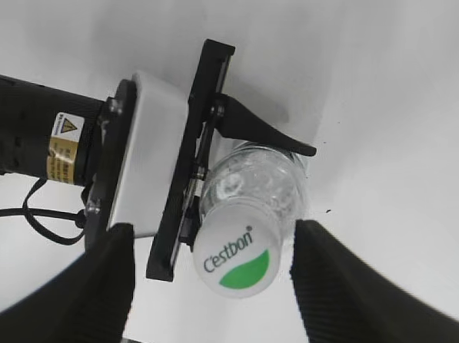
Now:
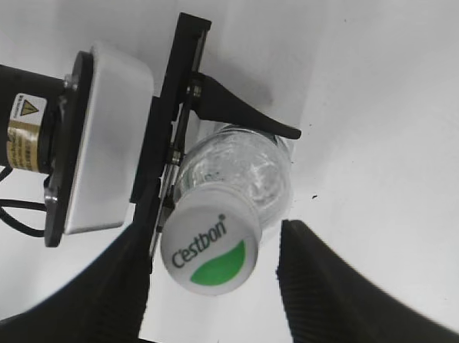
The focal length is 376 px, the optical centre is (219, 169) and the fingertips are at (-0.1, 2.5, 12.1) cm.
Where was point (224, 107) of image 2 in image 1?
[245, 126]
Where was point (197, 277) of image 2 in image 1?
[226, 281]
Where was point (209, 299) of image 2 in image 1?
[231, 305]
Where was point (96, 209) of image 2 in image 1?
[134, 220]
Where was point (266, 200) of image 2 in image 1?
[283, 211]
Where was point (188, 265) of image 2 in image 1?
[218, 270]
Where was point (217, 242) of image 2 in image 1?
[244, 250]
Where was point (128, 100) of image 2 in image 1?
[166, 123]
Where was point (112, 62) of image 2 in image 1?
[154, 90]
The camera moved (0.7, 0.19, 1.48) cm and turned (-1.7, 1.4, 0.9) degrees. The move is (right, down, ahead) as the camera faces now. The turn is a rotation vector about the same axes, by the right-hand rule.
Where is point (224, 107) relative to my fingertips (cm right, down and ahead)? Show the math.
Match in image 1: (245, 126)
Lens distortion: small
With the camera's turn undone = (245, 126) rotated by (1.7, -1.4, -0.9) degrees = (235, 114)
Parallax in x = 235 - 224 = 11 px
Pixels from centre = 235 - 219 = 16 px
Depth = (focal length * move right - pixels from centre * move ahead) / parallax = (376 * 0.7 - 16 * 1.48) / 11 = (263.2 - 23.68) / 11 = 239.52 / 11 = 21.8 cm
Right of the camera = (x - centre x) * depth / focal length = (224 - 219) * 21.8 / 376 = 0.3 cm
Down from the camera = (y - centre y) * depth / focal length = (107 - 169) * 21.8 / 376 = -3.6 cm
From the fingertips = (right, down, depth) - fingertips = (0.3, -3.6, 21.8) - (-0.1, 2.5, 12.1) = (0.4, -6.1, 9.7) cm
Would closing now pinch that exact spot? no
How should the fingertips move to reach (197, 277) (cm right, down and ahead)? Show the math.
Match in image 1: (226, 281)
Lens distortion: small
With the camera's turn undone = (226, 281) rotated by (1.7, -1.4, -0.9) degrees = (218, 269)
Parallax in x = 218 - 197 = 21 px
Pixels from centre = 218 - 219 = -1 px
Depth = (focal length * move right - pixels from centre * move ahead) / parallax = (376 * 0.7 - (-1) * 1.48) / 21 = (263.2 - (-1.48)) / 21 = 264.68 / 21 = 12.6 cm
Right of the camera = (x - centre x) * depth / focal length = (197 - 219) * 12.6 / 376 = -0.7 cm
Down from the camera = (y - centre y) * depth / focal length = (277 - 169) * 12.6 / 376 = 3.6 cm
From the fingertips = (right, down, depth) - fingertips = (-0.7, 3.6, 12.6) - (-0.1, 2.5, 12.1) = (-0.6, 1.1, 0.5) cm
Would closing now pinch that exact spot? maybe
